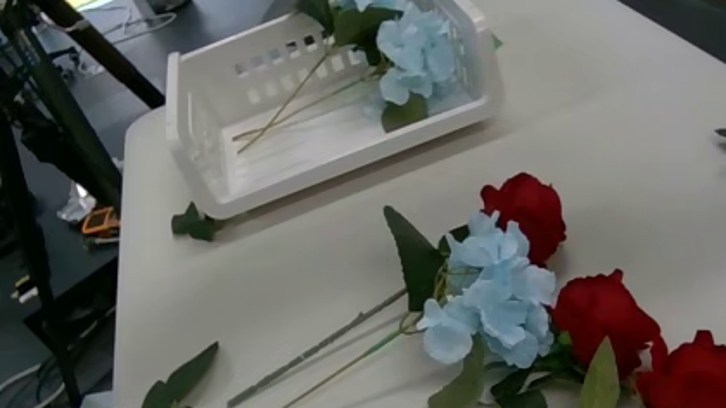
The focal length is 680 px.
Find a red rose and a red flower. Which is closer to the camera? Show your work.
Red rose: at (713, 395), depth ≈ 39.9 cm
Red flower: at (588, 313), depth ≈ 48.4 cm
Compare the depths: 39.9 < 48.4
Closer: red rose
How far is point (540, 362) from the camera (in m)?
0.52
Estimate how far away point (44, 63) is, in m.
1.05
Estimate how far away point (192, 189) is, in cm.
74.1
